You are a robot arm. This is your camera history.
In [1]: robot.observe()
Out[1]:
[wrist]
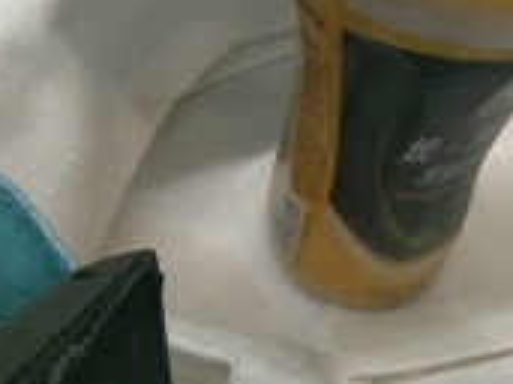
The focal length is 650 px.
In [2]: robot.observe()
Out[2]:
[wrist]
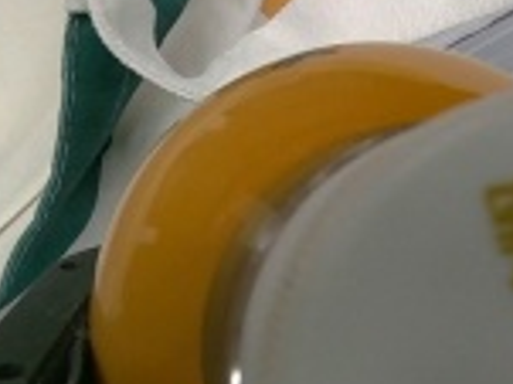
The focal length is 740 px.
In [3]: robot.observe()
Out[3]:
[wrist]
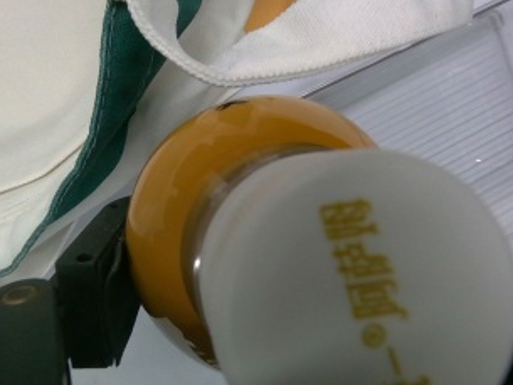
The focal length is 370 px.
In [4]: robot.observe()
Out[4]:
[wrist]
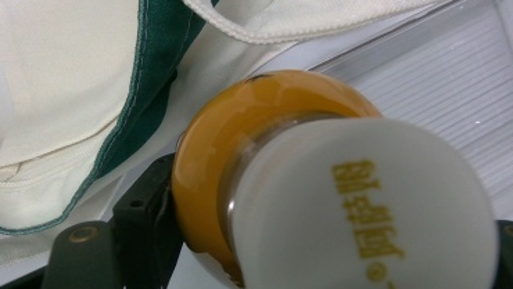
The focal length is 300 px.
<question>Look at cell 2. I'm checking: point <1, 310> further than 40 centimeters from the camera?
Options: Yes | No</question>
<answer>No</answer>
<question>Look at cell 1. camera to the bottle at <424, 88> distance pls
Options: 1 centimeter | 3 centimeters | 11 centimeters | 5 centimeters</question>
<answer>11 centimeters</answer>
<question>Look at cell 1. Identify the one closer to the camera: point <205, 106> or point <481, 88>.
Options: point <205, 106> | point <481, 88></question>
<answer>point <481, 88></answer>
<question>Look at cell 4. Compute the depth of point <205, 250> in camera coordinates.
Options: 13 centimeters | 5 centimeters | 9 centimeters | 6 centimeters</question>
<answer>9 centimeters</answer>
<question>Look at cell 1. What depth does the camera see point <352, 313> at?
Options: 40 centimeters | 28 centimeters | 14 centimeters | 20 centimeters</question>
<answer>20 centimeters</answer>
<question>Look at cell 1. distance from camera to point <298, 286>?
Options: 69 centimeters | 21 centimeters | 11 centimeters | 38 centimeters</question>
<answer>21 centimeters</answer>
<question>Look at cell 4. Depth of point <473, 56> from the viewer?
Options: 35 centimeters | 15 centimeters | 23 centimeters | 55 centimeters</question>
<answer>23 centimeters</answer>
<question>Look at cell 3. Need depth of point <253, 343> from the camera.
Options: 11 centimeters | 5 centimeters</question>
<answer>5 centimeters</answer>
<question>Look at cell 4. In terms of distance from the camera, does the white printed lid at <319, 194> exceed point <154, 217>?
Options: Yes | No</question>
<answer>No</answer>
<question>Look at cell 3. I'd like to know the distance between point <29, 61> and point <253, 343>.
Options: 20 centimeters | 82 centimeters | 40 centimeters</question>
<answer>20 centimeters</answer>
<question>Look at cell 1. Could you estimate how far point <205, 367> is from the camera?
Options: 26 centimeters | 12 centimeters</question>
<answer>12 centimeters</answer>
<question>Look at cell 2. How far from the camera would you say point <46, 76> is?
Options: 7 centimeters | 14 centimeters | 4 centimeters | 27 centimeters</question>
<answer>27 centimeters</answer>
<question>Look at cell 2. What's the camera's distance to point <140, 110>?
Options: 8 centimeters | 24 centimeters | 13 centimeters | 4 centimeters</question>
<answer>24 centimeters</answer>
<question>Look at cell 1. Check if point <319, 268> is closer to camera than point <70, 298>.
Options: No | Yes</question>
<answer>No</answer>
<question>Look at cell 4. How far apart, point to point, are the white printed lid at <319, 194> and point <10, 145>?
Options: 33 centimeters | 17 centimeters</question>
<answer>17 centimeters</answer>
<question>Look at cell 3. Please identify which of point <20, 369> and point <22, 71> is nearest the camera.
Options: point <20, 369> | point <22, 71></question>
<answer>point <20, 369></answer>
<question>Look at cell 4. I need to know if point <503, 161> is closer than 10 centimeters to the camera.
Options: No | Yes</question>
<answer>No</answer>
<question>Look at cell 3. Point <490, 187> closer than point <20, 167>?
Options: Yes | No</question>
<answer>No</answer>
